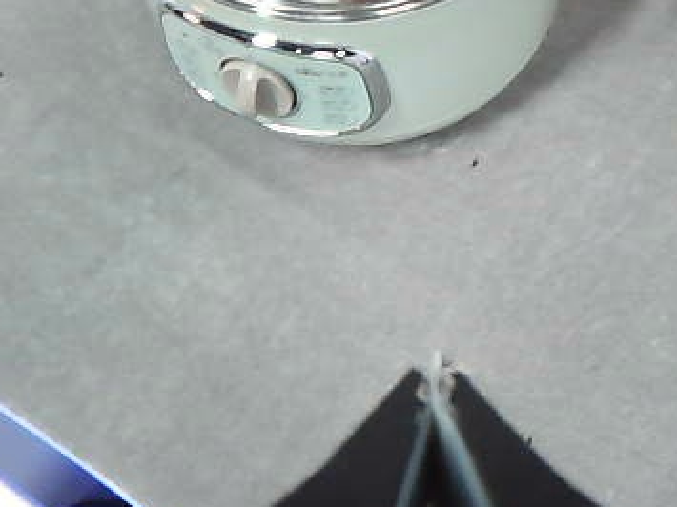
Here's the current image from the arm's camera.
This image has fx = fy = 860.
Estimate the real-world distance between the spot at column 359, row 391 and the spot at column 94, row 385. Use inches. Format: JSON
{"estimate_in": 5.5}
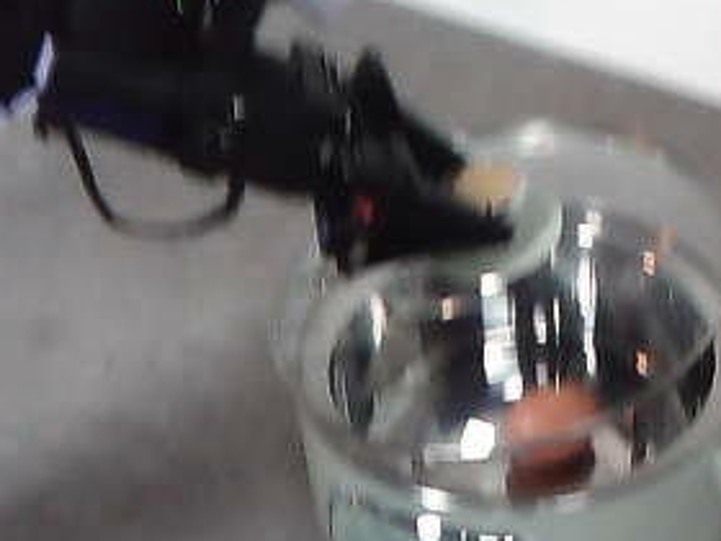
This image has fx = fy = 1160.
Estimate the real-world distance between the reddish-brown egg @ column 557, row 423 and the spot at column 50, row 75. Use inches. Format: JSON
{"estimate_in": 12.2}
